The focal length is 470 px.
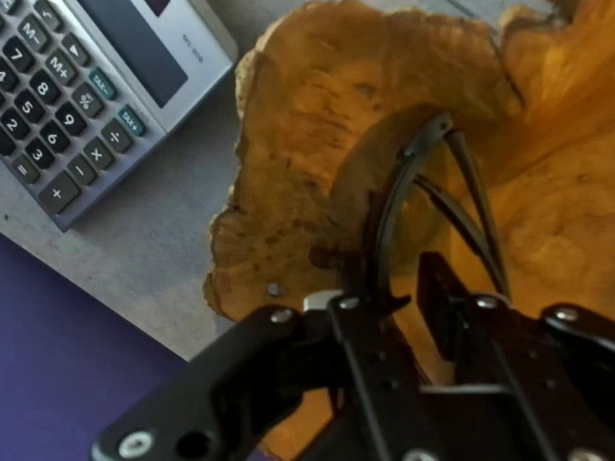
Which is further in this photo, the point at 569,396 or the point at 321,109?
the point at 321,109

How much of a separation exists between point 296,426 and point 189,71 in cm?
15.3

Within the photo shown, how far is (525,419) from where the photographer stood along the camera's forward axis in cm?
8.0

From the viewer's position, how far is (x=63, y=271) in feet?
0.91

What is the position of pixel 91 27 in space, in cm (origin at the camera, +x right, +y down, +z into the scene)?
(-9.3, -8.8, 20.4)

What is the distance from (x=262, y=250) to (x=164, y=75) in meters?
0.09

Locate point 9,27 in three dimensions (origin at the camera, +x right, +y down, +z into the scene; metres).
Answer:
(-0.136, -0.093, 0.214)

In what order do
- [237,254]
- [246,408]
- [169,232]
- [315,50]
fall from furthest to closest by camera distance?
[169,232], [237,254], [315,50], [246,408]

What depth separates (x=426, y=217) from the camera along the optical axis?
0.590ft

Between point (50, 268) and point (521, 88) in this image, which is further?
point (50, 268)

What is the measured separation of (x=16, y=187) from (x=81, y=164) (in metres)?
0.06

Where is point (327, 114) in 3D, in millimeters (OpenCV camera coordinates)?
(6, -37, 151)

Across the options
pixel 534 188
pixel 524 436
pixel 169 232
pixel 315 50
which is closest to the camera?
pixel 524 436

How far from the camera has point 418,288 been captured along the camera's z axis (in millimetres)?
174

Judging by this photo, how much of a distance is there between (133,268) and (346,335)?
0.617ft

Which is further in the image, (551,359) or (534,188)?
(534,188)

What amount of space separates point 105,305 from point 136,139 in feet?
0.40

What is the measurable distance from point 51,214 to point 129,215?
0.04 m

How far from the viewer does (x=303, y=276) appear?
0.17m

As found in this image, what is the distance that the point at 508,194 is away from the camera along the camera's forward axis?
19.2 centimetres

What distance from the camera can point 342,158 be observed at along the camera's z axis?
0.16 metres

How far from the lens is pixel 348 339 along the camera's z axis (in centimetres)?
10.5

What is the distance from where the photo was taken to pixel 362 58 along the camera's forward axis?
0.14 m
